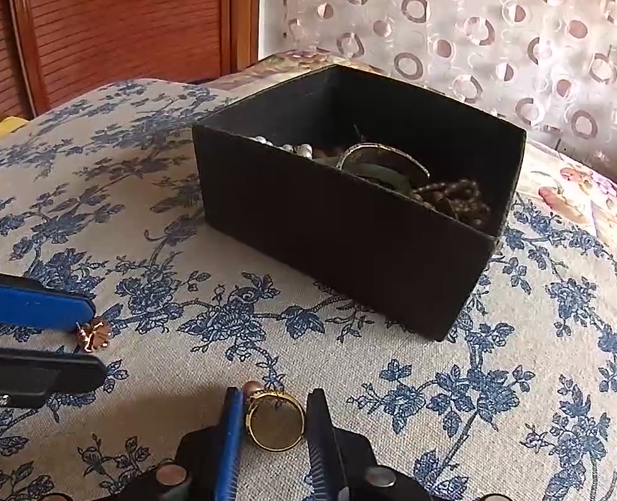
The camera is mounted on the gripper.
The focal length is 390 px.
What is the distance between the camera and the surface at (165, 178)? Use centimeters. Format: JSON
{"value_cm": 22}
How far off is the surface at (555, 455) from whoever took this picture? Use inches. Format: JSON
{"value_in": 4}
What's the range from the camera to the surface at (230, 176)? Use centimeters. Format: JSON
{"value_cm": 16}
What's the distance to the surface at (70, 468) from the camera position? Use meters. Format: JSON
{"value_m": 0.10}
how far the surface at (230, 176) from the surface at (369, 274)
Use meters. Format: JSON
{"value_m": 0.07}
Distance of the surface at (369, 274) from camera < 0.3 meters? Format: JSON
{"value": true}
